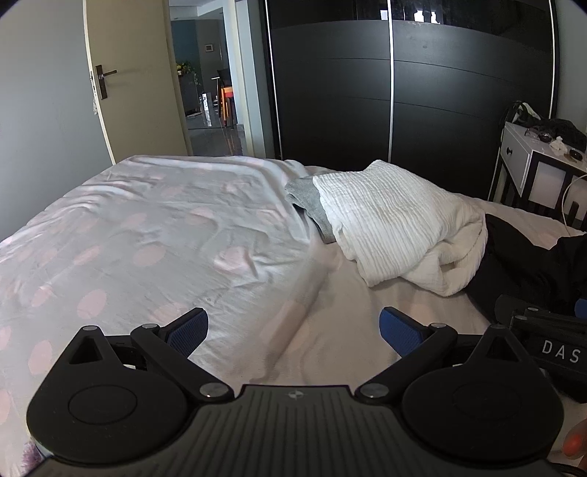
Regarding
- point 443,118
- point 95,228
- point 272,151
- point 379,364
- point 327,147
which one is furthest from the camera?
point 272,151

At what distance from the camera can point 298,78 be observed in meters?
1.501

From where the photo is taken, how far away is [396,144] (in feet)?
4.752

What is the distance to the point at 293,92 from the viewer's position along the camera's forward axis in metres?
1.583

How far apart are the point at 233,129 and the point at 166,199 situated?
3.082 meters

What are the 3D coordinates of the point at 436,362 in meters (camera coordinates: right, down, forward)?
(0.045, 0.037, 0.072)

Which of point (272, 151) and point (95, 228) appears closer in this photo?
point (95, 228)

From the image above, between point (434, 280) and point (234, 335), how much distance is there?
28.1 cm

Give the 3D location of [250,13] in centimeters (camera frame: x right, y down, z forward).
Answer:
(-27.7, -149.6, 127.7)

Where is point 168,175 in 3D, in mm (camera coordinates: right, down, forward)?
(-412, -229, 815)

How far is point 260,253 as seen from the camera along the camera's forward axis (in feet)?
1.531

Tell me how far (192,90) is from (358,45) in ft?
12.115

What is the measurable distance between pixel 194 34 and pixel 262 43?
133.86 inches

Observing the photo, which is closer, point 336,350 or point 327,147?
point 336,350

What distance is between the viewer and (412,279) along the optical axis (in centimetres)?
36.4

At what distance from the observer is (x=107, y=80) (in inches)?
50.85

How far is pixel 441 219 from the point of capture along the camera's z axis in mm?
371

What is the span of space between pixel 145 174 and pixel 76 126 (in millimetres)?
1188

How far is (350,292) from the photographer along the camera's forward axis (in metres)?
0.373

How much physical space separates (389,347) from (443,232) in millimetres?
194

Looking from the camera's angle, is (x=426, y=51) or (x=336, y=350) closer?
(x=336, y=350)

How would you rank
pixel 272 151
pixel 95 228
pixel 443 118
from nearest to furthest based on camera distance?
pixel 95 228 < pixel 443 118 < pixel 272 151

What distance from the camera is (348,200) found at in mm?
424
